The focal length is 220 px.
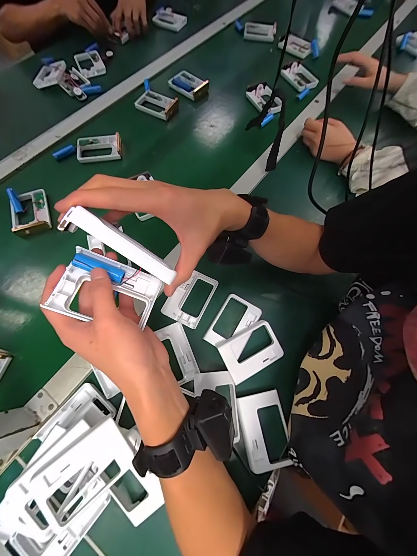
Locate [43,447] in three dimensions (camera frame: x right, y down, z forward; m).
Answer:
(-0.197, 0.202, 0.268)

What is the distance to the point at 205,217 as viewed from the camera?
21.8 cm

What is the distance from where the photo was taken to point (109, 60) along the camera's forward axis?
0.692 m

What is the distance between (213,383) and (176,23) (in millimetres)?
1108

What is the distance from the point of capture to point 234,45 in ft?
2.486

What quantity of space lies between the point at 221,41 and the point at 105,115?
53.0cm

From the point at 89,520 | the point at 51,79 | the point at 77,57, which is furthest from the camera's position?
the point at 77,57

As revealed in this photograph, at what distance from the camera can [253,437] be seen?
0.317 meters

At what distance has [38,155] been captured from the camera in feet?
1.704

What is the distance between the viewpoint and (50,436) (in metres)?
0.277

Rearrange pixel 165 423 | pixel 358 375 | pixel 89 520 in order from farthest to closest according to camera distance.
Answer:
pixel 89 520, pixel 358 375, pixel 165 423

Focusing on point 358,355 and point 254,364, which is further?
point 254,364

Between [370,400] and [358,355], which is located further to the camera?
[358,355]

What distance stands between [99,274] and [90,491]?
0.925 ft

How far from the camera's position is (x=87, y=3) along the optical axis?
25.31 inches

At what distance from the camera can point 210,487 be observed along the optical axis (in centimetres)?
22.5

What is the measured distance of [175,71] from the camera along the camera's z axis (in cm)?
67.8

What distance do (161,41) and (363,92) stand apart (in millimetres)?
699

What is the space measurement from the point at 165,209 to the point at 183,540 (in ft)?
1.007

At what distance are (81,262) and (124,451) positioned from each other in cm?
23.0

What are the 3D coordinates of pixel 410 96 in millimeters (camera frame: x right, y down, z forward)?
(487, -437, 541)

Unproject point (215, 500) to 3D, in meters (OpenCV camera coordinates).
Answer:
(0.007, 0.221, 0.223)

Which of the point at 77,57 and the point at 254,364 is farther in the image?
the point at 77,57
